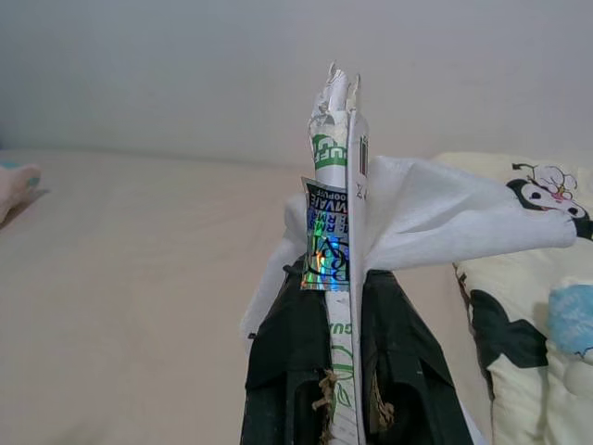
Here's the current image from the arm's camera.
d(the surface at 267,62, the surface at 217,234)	0.421 metres
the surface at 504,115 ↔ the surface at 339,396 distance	0.954 metres
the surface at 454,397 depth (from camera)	0.065 metres
